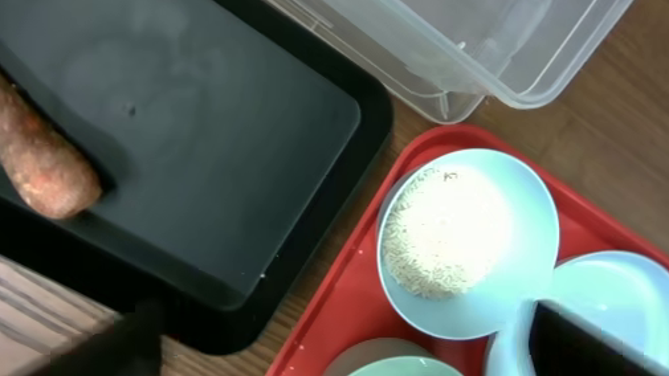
How far away does the point at x=452, y=121 sit from the point where this was shot, in cm? Leave out the unit. 28.7
Looking at this photo, what's the depth of the point at x=537, y=188, in cm? Leave out the unit. 26.8
Looking at this photo, what's the depth of the sausage stick at x=9, y=118, in cm? Leave out the unit. 22.8
What is the distance between the sausage stick at x=9, y=118 and the rice bowl at x=466, y=242, measured point to point, in cm? Leave out the unit. 28.5
